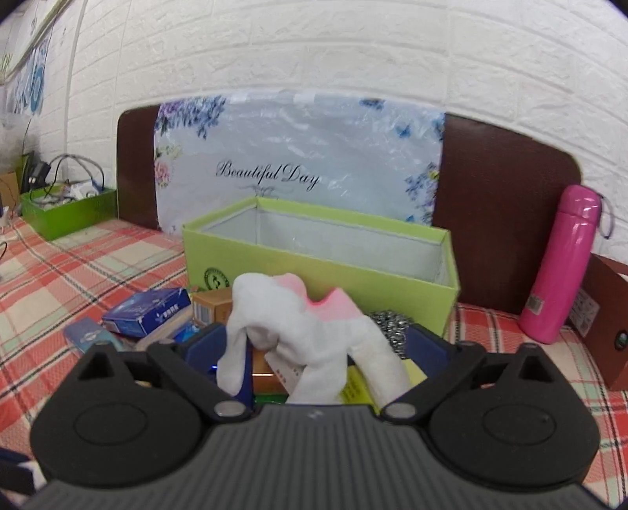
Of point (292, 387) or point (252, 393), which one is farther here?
point (252, 393)

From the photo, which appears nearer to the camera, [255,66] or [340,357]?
[340,357]

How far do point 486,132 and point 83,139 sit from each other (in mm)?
939

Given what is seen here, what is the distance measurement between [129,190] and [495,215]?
2.235 feet

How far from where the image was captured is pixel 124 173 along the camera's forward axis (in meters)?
0.534

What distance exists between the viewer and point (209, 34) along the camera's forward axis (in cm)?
38.3

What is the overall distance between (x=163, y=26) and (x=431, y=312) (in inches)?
26.84

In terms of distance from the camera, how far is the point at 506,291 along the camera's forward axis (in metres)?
0.343

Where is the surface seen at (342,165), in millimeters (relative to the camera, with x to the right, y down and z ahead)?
(36, -116, 370)

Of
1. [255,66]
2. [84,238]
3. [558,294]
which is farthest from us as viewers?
[84,238]

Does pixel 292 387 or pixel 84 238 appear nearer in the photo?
pixel 292 387

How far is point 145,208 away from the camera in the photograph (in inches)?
20.88

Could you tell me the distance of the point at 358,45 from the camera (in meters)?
0.325

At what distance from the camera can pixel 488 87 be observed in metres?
0.287

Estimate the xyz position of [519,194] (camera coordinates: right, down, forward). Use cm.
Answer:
(26.0, -7.6, 30.1)

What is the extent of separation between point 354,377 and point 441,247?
23.4 centimetres

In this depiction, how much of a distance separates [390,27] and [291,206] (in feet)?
0.985

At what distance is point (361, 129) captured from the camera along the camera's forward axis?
34.6 cm

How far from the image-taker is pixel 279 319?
0.156 m

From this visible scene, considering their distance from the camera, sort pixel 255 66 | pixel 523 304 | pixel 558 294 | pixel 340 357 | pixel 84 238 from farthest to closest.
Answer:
pixel 84 238 → pixel 255 66 → pixel 523 304 → pixel 558 294 → pixel 340 357

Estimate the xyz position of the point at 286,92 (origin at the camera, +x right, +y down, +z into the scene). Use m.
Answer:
(-0.040, -0.229, 0.370)

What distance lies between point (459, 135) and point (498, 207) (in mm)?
103

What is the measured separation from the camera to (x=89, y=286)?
0.313 m
